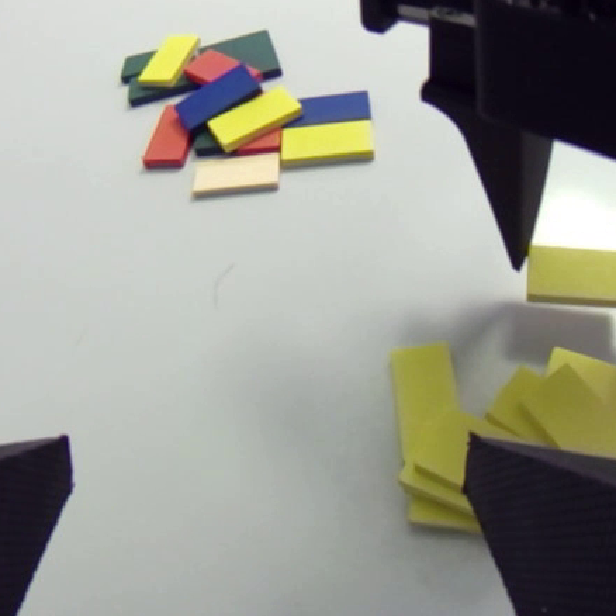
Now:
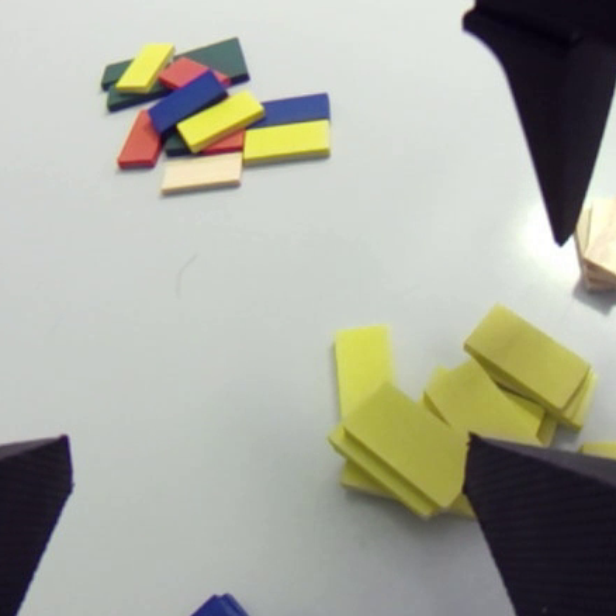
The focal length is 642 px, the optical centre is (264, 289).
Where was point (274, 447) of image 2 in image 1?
[328, 475]
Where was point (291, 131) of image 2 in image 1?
[331, 131]
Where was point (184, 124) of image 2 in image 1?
[216, 121]
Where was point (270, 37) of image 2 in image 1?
[301, 29]
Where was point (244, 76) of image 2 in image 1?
[276, 71]
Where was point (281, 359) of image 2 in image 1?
[332, 378]
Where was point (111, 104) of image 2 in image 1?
[133, 98]
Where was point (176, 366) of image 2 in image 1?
[217, 385]
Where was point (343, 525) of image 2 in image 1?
[405, 558]
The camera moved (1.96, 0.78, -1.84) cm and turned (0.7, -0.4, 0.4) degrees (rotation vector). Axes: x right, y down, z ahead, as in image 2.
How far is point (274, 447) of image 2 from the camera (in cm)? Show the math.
Match in image 1: (328, 475)
Lens distortion: too large to triangulate
Estimated depth ≈ 22.5 cm
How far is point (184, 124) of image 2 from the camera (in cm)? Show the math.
Match in image 1: (216, 121)
Lens distortion: small
With the camera's turn undone = (216, 121) rotated by (-0.7, 0.4, -0.4) degrees = (220, 130)
Parallax in x = 220 - 184 = 36 px
Pixels from centre = 220 - 264 = -44 px
Depth = (focal length · move right - pixels from centre · move ahead) / parallax = (642 · 1.96 - (-44) · (-1.84)) / 36 = (1258.32 - 80.96) / 36 = 1177.36 / 36 = 32.7 cm
